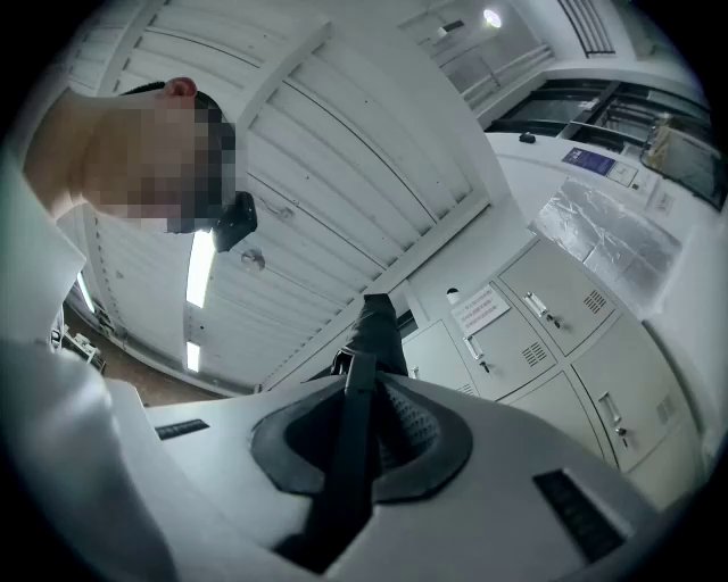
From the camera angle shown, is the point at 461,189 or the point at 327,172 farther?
the point at 461,189

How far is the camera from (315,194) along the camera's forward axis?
50.14 inches

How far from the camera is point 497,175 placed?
3.477ft

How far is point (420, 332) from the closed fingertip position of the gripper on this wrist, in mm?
793

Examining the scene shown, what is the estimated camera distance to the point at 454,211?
146.2 centimetres

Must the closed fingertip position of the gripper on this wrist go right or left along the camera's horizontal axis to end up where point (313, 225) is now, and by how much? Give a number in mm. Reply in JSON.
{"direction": "left", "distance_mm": 455}

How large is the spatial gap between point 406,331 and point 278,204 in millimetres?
1825

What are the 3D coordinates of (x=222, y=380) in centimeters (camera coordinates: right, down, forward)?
(-331.4, 212.3, 301.4)

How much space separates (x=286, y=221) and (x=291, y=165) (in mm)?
468

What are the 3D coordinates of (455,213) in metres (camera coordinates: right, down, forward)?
(0.858, -0.722, 1.446)

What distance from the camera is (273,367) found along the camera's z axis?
2.97 metres

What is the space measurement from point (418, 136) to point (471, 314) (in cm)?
136.9

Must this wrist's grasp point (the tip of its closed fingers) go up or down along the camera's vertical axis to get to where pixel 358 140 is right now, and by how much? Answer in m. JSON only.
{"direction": "up", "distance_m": 1.169}

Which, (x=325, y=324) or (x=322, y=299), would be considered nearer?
(x=322, y=299)

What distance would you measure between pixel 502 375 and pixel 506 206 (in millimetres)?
1420

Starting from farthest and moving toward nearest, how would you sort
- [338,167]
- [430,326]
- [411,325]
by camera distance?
[411,325] → [338,167] → [430,326]

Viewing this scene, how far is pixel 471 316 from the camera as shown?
661 mm

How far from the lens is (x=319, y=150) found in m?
1.06

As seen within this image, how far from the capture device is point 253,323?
2.12 metres

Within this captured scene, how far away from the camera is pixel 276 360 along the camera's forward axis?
2816mm

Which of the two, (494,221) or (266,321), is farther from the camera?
(266,321)

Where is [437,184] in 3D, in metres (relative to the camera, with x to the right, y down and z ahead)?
(0.645, -0.935, 1.334)

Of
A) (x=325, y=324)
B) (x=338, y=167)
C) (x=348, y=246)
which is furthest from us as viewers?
(x=325, y=324)

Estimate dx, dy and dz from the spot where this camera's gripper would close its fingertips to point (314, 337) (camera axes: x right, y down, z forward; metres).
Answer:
(-0.745, 0.662, 2.330)

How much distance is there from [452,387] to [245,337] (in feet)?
9.17

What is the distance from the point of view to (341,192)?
1298mm

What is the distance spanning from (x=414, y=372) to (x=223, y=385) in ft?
14.77
